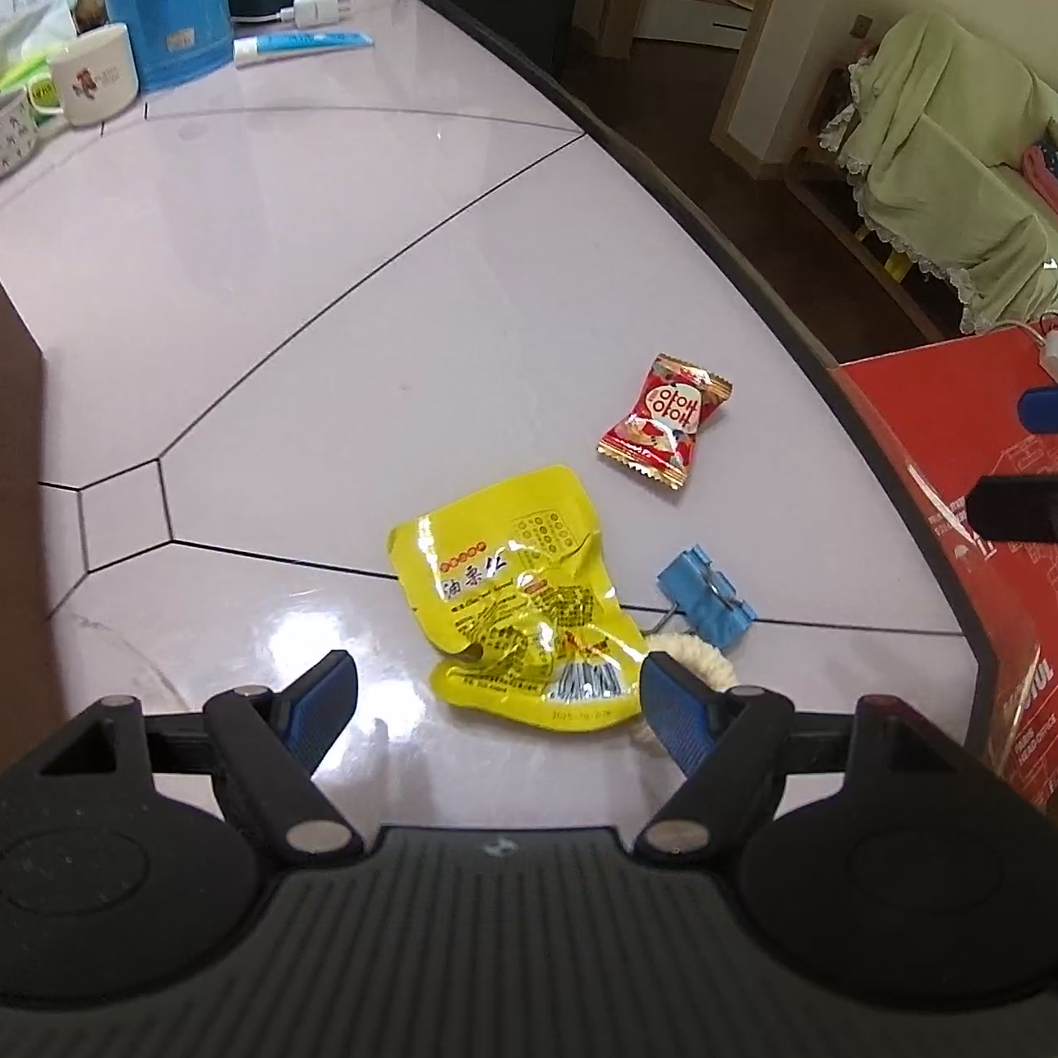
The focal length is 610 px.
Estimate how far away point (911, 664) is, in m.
0.24
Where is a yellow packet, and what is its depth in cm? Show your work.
Pixel: (515, 595)
Endpoints: (437, 650), (611, 582)
Size in pixels = √((611 - 437)² + (650 - 582)²) = 187 px
Physical size ≈ 7.3 cm
Distance = focal length · physical size / size in pixels = 610 · 7.3 / 187 = 23.8 cm
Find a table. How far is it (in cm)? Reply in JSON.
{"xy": [347, 319], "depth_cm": 29.8}
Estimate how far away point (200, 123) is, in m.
0.39
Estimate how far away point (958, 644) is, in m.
0.25
